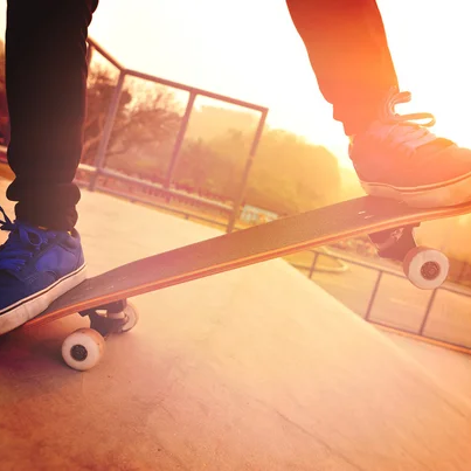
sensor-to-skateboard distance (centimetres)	64.5
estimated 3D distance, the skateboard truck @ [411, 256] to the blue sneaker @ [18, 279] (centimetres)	59.1
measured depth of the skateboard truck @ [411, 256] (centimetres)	73.7
